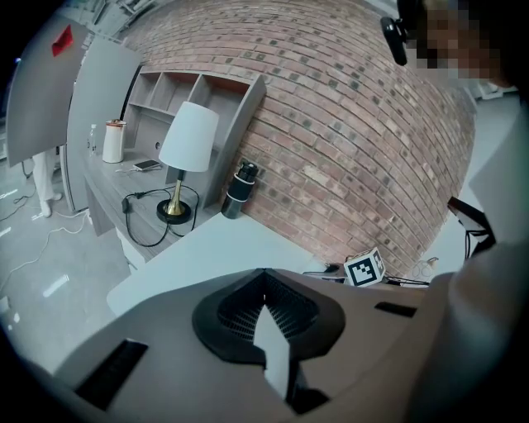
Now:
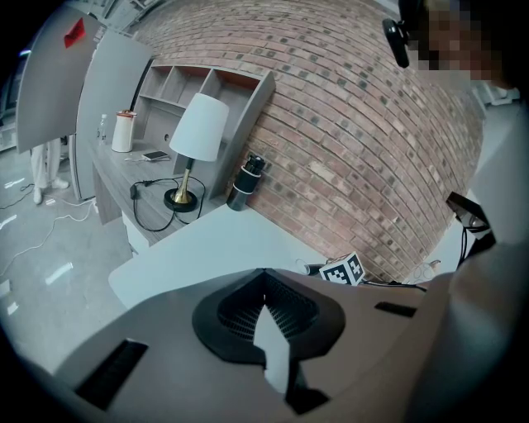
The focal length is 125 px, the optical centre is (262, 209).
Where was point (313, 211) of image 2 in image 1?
[309, 215]
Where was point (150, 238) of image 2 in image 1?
[146, 254]
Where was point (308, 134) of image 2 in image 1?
[301, 138]
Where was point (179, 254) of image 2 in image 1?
[176, 270]
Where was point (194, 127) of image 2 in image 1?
[183, 137]
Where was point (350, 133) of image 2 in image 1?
[344, 135]
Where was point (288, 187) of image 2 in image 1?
[283, 193]
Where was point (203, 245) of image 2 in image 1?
[199, 258]
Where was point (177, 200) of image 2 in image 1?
[170, 212]
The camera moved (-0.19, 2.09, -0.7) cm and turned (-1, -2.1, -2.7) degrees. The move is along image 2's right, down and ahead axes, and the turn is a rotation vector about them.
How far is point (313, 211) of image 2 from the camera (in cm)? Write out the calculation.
Same point in image 1: (309, 215)
Lens distortion: small
Corrected for the turn = (309, 215) rotated by (1, 2.1, 2.7) degrees = (314, 215)
Shift in y = 215 - 211 = 4 px, too small to triangulate
Depth: about 57.8 cm
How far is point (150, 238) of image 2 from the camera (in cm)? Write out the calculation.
Same point in image 1: (146, 254)
Lens distortion: too large to triangulate
Depth: about 27.1 cm
